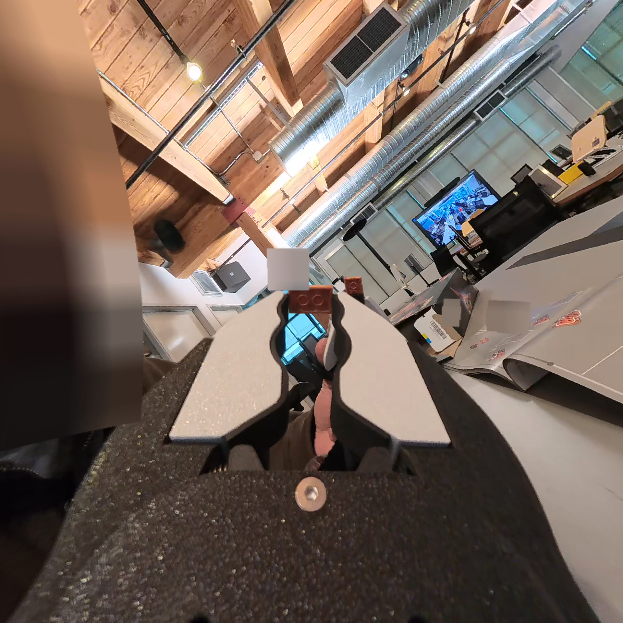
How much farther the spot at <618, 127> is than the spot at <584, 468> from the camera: 3.13 metres.
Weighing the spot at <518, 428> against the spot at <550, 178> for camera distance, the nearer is the spot at <518, 428>.
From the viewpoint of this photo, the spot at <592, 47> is 4.81 metres away.
